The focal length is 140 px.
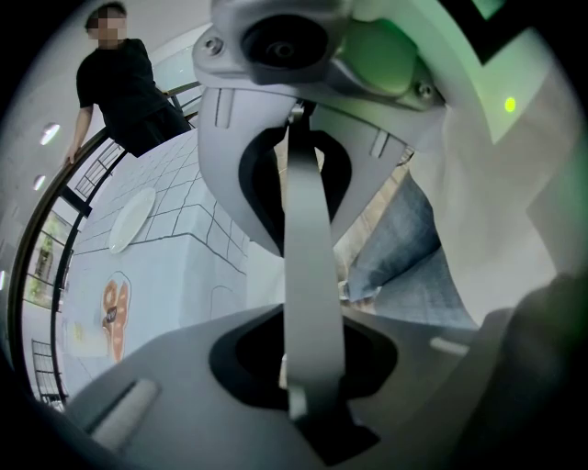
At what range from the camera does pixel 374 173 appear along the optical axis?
0.073 m

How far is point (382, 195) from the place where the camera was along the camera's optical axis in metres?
1.143

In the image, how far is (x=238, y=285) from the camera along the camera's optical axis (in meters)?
0.272

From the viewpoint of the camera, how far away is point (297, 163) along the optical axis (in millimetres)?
76

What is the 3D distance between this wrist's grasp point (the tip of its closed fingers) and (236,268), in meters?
0.221

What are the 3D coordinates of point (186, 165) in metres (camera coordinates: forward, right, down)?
(0.238, -0.244, -0.153)

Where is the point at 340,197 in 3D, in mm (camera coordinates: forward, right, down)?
(89, 29, -25)

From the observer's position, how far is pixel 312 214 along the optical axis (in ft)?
0.203

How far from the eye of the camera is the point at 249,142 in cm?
6.1

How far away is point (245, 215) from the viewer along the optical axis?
9.5 cm

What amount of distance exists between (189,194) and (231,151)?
0.192 metres

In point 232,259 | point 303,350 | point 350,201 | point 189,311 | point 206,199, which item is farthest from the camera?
point 232,259

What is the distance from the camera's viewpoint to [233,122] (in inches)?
2.10

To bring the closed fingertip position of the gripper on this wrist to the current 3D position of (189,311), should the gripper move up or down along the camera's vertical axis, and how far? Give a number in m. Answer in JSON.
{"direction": "down", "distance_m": 0.036}

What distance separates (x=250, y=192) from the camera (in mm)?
83

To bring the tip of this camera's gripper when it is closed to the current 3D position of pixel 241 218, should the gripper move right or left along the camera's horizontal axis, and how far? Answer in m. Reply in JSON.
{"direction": "left", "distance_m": 0.049}

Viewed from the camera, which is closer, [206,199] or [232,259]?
[206,199]

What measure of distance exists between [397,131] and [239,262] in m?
0.331

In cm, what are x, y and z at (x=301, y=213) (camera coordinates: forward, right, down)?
(6.1, 0.2, -1.0)

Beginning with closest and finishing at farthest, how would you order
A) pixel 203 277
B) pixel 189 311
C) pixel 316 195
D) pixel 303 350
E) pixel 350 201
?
pixel 303 350 < pixel 316 195 < pixel 350 201 < pixel 189 311 < pixel 203 277

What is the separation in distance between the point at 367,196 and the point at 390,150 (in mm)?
33

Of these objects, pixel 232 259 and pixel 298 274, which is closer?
pixel 298 274

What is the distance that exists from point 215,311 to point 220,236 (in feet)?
0.414

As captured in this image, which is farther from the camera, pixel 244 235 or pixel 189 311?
pixel 244 235

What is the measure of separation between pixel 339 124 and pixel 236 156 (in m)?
0.055

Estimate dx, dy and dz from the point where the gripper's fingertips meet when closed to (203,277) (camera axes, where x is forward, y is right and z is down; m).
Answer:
(0.055, -0.136, 0.005)

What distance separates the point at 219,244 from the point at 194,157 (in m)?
0.223
